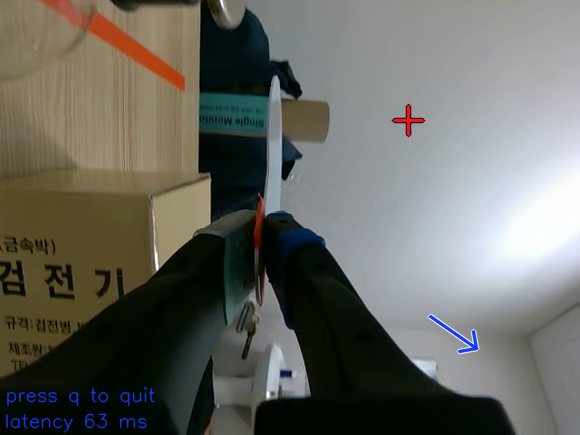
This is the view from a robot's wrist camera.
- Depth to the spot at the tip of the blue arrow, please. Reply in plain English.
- The spot at the tip of the blue arrow sits 2.5 meters from the camera.
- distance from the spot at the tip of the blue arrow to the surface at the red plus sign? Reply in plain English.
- The actual distance between the spot at the tip of the blue arrow and the surface at the red plus sign is close to 2.0 meters.
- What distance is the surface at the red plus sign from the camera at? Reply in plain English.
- Along the camera's viewing axis, the surface at the red plus sign is 1.2 meters out.
